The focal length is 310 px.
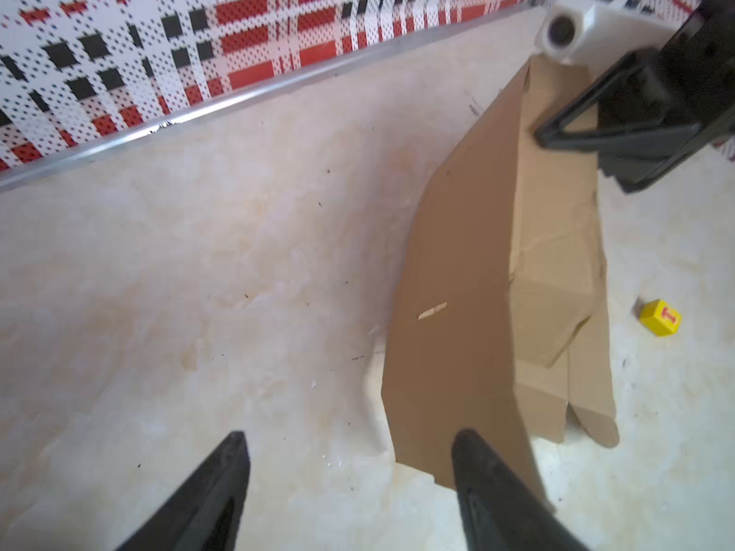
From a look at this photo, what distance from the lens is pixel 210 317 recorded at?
283 mm

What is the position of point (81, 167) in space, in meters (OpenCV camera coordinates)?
(-0.305, -0.108, 0.314)

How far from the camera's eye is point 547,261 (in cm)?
16.8

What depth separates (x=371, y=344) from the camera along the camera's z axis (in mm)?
305

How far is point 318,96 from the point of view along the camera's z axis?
0.425 metres

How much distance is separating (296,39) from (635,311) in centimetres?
56.5

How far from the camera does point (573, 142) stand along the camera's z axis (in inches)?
7.80

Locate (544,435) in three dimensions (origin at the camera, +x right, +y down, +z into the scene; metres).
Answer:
(0.162, 0.138, 0.296)

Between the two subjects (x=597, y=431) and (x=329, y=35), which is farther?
(x=329, y=35)

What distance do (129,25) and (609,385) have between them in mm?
599

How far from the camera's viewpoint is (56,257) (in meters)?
0.275

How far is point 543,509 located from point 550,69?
0.275 meters

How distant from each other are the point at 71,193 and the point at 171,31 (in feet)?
0.650

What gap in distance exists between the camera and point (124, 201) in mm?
309

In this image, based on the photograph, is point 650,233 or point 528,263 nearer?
point 528,263

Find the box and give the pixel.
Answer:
(468,286)

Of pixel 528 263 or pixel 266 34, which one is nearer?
pixel 528 263

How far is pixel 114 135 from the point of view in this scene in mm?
356
